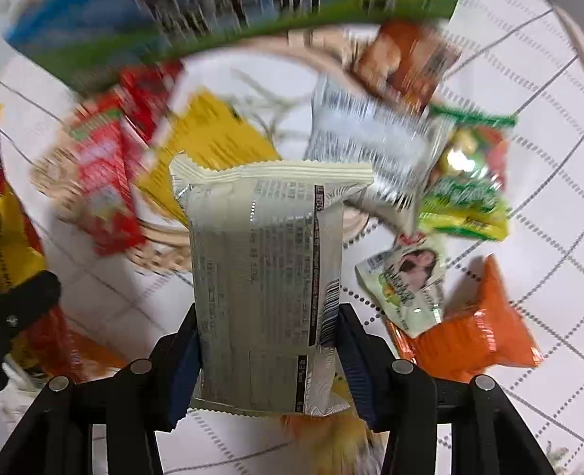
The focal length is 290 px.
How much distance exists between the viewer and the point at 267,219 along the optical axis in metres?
0.09

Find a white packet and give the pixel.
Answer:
[372, 135]

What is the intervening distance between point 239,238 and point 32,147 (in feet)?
0.93

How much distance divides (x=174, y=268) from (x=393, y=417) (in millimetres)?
164

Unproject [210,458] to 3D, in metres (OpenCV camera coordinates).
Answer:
(-0.059, 0.172, 0.172)

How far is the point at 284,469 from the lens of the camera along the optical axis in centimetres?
16.5

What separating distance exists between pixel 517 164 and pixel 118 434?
260mm

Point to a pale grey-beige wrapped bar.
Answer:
[267,273]

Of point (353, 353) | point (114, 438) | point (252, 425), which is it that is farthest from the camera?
point (252, 425)

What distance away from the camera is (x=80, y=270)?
18.8 cm

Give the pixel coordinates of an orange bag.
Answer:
(476, 330)

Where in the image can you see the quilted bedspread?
(557, 178)

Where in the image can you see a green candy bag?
(467, 197)

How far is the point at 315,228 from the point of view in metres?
0.09

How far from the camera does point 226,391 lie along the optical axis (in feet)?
0.32

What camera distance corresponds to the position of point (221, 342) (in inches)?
3.75

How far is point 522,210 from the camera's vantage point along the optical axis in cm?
16.6

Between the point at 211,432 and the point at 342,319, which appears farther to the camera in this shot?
the point at 211,432

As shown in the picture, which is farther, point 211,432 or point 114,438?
point 211,432

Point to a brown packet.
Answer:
(405, 55)

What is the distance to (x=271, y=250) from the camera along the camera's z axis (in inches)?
3.59

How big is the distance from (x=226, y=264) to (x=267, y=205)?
0.02 meters

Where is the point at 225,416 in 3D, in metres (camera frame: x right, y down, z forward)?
(-0.044, 0.126, 0.174)
